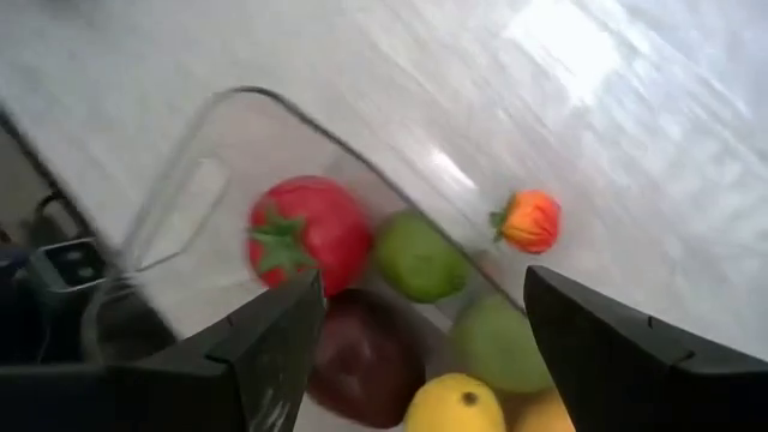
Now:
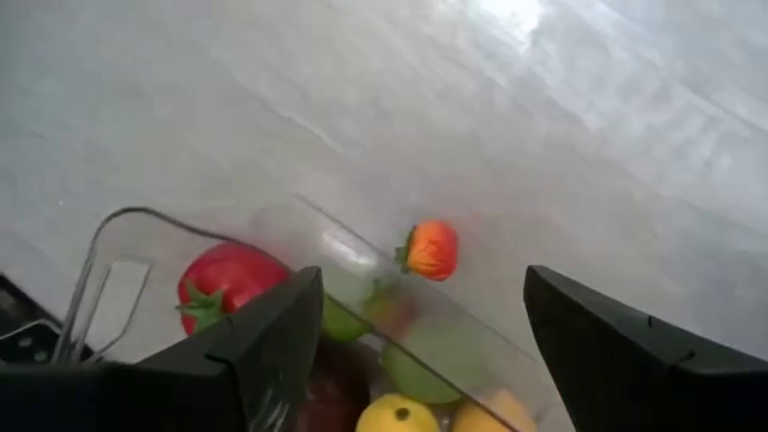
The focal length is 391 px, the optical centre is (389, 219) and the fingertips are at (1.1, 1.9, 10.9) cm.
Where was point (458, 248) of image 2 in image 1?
[560, 222]
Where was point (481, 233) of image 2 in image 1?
[586, 215]
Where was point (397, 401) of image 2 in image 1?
[465, 383]
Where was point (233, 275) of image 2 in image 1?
[313, 207]
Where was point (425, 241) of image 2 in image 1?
[531, 205]
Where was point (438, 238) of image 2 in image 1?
[544, 205]
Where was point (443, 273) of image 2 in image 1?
[543, 244]
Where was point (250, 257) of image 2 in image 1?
[333, 193]
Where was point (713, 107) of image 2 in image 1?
out of view
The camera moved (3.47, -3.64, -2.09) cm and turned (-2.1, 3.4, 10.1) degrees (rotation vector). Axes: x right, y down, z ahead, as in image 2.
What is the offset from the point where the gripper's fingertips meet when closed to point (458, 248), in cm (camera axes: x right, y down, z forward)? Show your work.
Match in image 1: (560, 222)
Lens distortion: small
With the camera's turn undone = (560, 222) rotated by (2.1, -3.4, -10.1) degrees = (530, 180)
Disparity in x = 530 - 458 = 72 px
Pixels from centre = 530 - 389 = 141 px
Depth = (focal length * move right - pixels from centre * move ahead) / disparity = (391 * 3.47 - 141 * (-2.09)) / 72 = (1356.77 - (-294.69)) / 72 = 1651.46 / 72 = 22.9 cm
Right of the camera = (x - centre x) * depth / focal length = (458 - 389) * 22.9 / 391 = 4.0 cm
Down from the camera = (y - centre y) * depth / focal length = (248 - 219) * 22.9 / 391 = 1.7 cm
From the fingertips = (right, down, depth) - fingertips = (4.0, 1.7, 22.9) - (1.1, 1.9, 10.9) = (2.9, -0.2, 12.0) cm
Would closing now pinch that exact spot? no
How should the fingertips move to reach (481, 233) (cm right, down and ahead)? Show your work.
Match in image 1: (586, 215)
Lens distortion: small
With the camera's turn undone = (586, 215) rotated by (2.1, -3.4, -10.1) degrees = (553, 169)
Disparity in x = 553 - 481 = 72 px
Pixels from centre = 553 - 389 = 164 px
Depth = (focal length * move right - pixels from centre * move ahead) / disparity = (391 * 3.47 - 164 * (-2.09)) / 72 = (1356.77 - (-342.76)) / 72 = 1699.53 / 72 = 23.6 cm
Right of the camera = (x - centre x) * depth / focal length = (481 - 389) * 23.6 / 391 = 5.6 cm
Down from the camera = (y - centre y) * depth / focal length = (233 - 219) * 23.6 / 391 = 0.8 cm
From the fingertips = (right, down, depth) - fingertips = (5.6, 0.8, 23.6) - (1.1, 1.9, 10.9) = (4.5, -1.1, 12.7) cm
Would closing now pinch that exact spot? no
